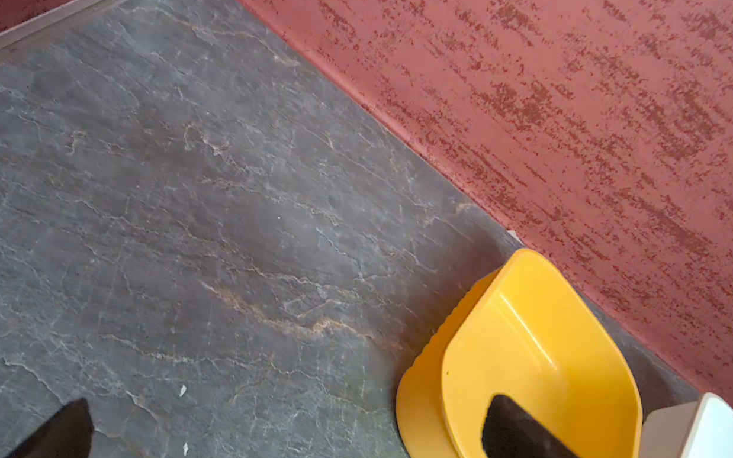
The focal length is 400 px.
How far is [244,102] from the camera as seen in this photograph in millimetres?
376

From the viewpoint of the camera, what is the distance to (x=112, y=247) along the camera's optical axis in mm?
242

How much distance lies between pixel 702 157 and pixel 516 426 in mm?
507

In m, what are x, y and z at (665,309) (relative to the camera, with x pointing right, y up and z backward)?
(0.387, -0.095, -0.635)

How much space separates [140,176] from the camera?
0.898 feet

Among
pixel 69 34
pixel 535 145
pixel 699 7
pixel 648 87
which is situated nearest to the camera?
pixel 69 34

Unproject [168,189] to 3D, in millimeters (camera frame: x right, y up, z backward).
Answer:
(-153, 28, -284)

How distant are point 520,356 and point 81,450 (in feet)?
1.428

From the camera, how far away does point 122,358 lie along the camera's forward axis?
0.221 metres

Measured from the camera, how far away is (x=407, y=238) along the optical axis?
43.7cm

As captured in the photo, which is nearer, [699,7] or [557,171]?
[699,7]

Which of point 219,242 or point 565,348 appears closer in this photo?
point 219,242

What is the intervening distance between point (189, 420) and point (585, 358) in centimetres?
39.0

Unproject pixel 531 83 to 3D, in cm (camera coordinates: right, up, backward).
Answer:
(17.4, 15.0, -46.9)

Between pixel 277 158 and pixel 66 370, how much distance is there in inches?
9.20

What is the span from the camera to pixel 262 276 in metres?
0.308

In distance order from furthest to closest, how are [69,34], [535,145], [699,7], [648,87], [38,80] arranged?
[535,145], [648,87], [699,7], [69,34], [38,80]

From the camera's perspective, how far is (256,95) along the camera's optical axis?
391 mm

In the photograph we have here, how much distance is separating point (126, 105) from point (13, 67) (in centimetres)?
8.1

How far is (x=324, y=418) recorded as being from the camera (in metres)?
0.292

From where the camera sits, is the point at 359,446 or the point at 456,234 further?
the point at 456,234

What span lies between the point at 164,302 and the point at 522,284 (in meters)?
0.361

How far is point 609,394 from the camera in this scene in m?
0.440
